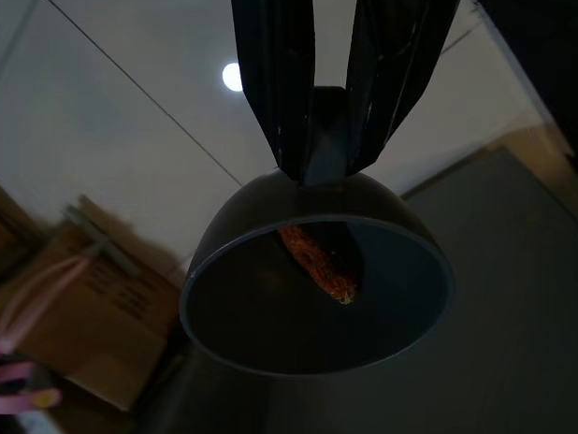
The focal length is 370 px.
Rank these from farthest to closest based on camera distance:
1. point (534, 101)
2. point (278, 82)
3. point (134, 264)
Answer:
point (134, 264) → point (534, 101) → point (278, 82)

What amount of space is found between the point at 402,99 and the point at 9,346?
2.813ft

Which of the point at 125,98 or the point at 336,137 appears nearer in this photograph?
the point at 336,137

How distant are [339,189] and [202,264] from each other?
47 millimetres

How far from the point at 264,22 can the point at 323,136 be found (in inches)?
1.24

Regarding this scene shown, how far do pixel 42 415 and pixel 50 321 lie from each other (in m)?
0.18

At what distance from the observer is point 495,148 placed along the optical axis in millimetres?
722

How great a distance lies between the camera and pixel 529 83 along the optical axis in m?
0.64

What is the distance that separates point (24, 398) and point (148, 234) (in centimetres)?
42.5

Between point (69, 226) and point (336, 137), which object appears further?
point (69, 226)

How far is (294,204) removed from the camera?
3.91 inches

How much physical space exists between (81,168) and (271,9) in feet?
3.06

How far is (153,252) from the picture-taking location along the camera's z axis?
0.98m

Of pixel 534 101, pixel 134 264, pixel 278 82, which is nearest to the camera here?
pixel 278 82

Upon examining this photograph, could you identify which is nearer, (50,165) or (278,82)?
(278,82)

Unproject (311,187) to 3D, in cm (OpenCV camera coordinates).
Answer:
(0.6, -0.8, 10.0)

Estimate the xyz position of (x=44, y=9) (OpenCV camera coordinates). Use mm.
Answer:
(-451, -382, 685)

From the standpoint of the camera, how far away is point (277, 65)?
68 mm

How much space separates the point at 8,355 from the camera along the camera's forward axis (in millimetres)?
697

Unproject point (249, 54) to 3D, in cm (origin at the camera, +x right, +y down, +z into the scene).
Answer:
(-0.8, -3.1, 7.2)

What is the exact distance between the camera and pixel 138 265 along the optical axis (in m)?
0.96

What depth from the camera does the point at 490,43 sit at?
613mm

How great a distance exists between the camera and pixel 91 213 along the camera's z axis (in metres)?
0.93
